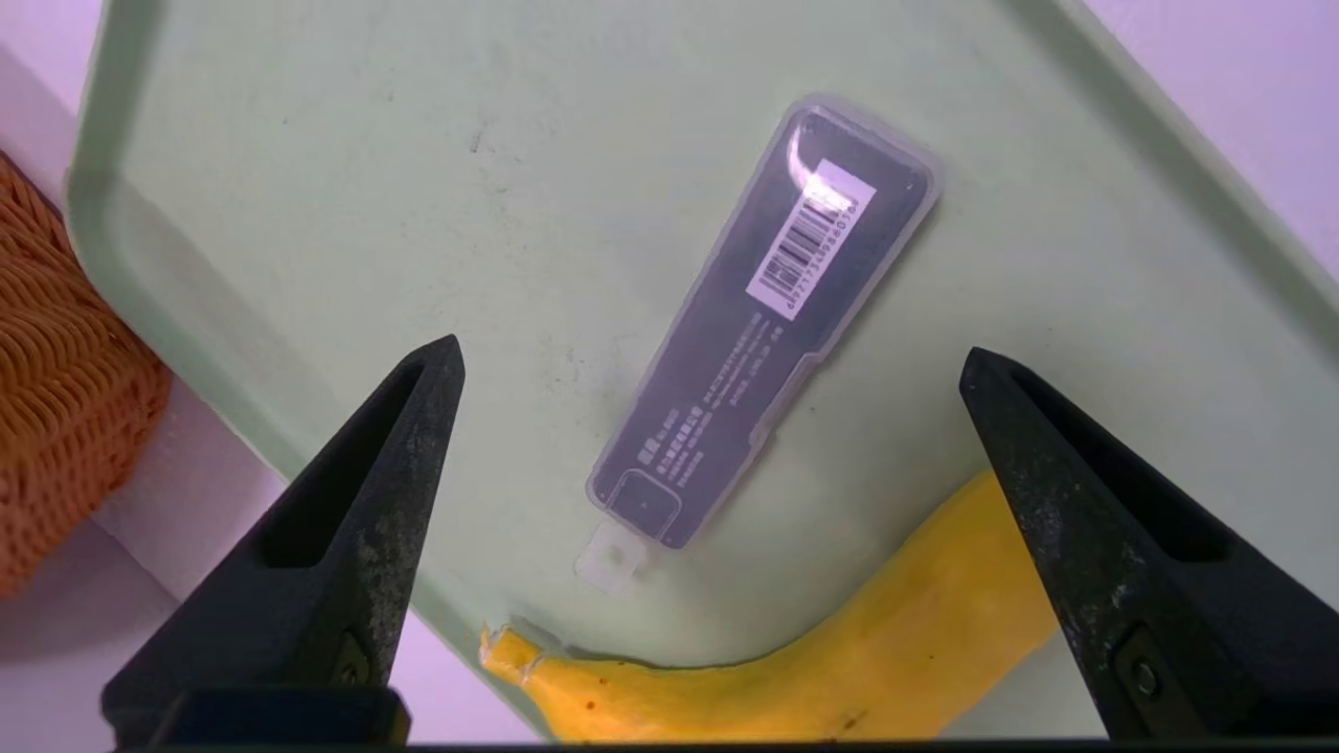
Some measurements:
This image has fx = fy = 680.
[request] Can you tell how far the banana is from the camera? A rough figure will do.
[reply] about 16cm
[request] What length does the barcode @ (x=834, y=197) have? A rough figure will do.
[reply] about 3cm
